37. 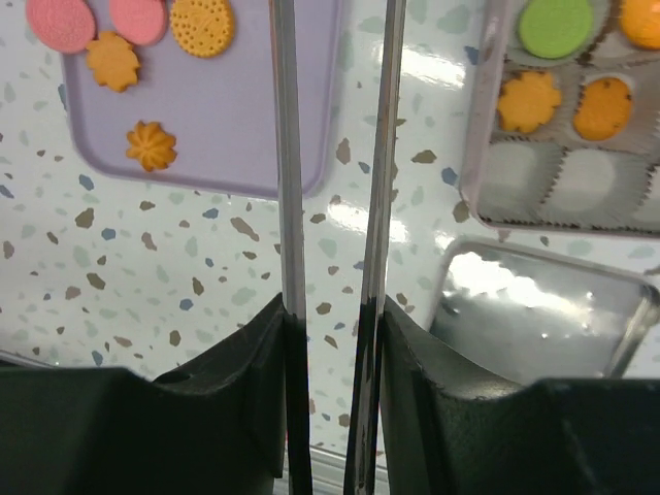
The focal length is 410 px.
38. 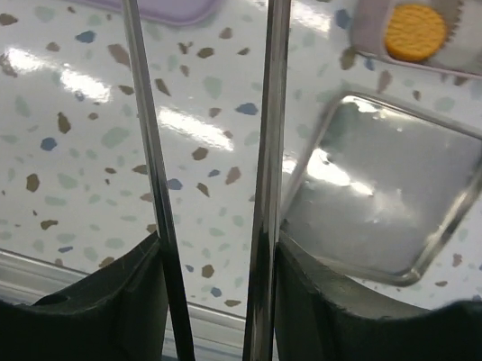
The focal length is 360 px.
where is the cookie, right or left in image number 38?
right
